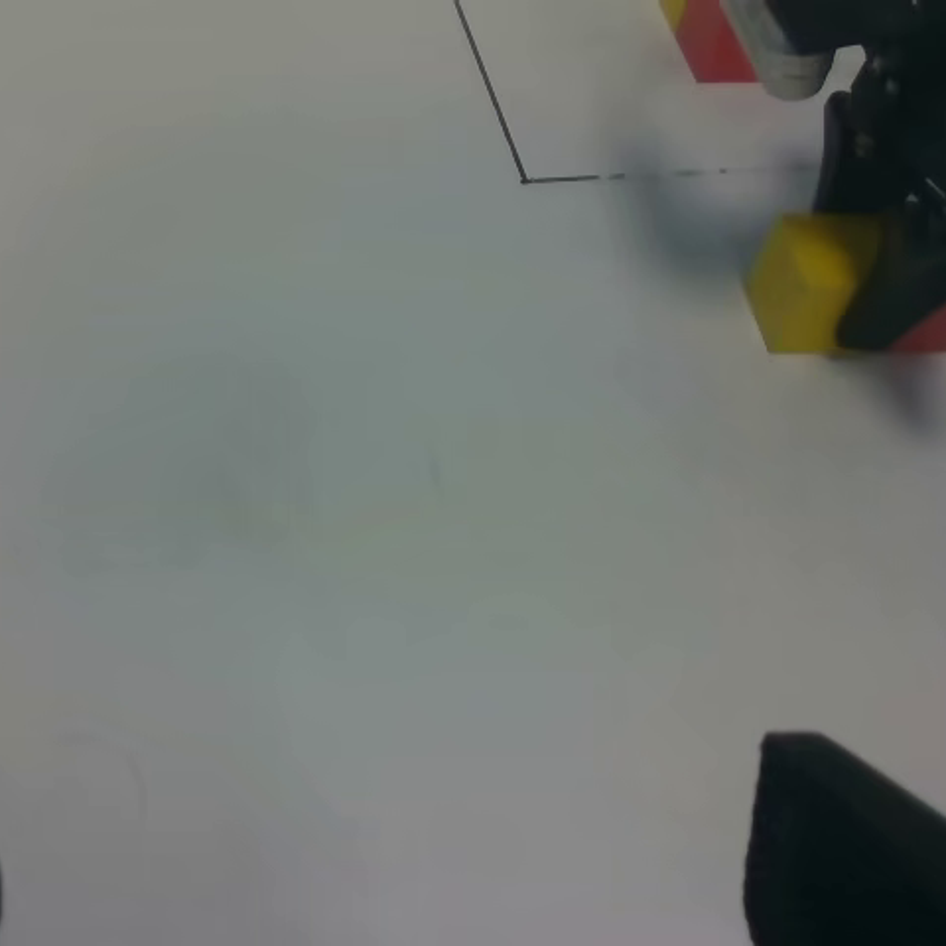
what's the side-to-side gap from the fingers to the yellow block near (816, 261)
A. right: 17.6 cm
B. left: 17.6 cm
A.
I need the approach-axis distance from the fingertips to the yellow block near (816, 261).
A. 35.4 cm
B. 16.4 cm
A.
